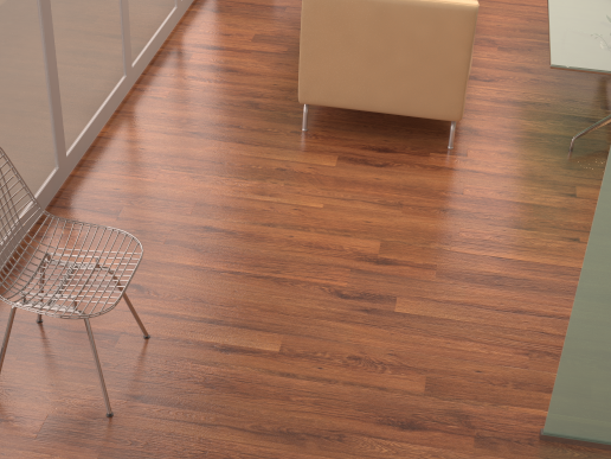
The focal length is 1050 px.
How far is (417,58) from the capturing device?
207 inches

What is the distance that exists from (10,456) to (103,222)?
1.46 m

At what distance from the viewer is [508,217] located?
4.98 m

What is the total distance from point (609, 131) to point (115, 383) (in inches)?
127

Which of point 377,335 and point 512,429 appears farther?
point 377,335

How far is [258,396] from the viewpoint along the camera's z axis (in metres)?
3.88

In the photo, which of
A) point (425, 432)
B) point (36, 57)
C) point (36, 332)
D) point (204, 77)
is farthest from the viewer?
point (204, 77)

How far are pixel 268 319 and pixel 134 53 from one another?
7.44ft

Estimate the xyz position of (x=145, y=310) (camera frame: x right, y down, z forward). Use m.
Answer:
(-0.66, 0.33, 4.29)

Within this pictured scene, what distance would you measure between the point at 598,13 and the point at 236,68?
2083mm

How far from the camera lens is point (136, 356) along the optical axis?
13.3ft

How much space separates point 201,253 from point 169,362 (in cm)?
73

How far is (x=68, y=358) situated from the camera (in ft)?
13.2

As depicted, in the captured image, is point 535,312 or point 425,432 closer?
point 425,432

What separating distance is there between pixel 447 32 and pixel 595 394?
86.9 inches

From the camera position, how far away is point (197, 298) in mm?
4362

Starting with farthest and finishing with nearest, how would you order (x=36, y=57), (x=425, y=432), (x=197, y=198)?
(x=197, y=198)
(x=36, y=57)
(x=425, y=432)

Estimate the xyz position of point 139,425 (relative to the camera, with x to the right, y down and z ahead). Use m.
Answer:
(-0.60, 0.70, 3.74)

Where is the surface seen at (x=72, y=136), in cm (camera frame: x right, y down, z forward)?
(-113, -45, 510)

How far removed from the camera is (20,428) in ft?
12.1

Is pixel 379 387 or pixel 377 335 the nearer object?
pixel 379 387

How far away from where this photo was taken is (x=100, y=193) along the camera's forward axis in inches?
197

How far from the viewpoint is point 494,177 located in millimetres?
5287
